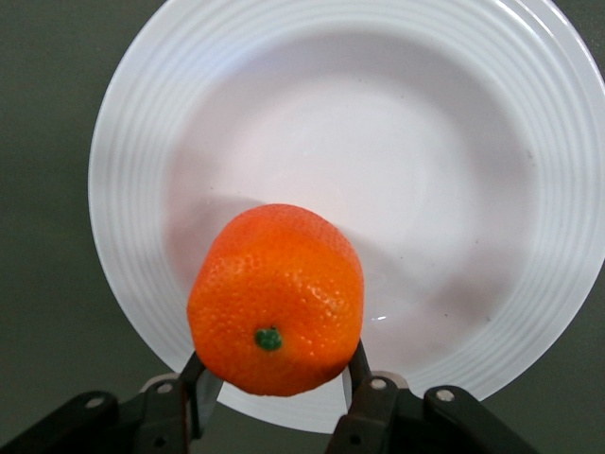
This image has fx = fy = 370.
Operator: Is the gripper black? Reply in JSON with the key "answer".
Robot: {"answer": "yes"}
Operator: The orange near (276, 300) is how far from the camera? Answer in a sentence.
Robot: That's 11.7 cm.
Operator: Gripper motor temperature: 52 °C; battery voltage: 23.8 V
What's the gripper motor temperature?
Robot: The gripper motor temperature is 52 °C.
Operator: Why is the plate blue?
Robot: The plate isn't blue; it's white.
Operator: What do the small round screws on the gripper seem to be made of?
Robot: Metal
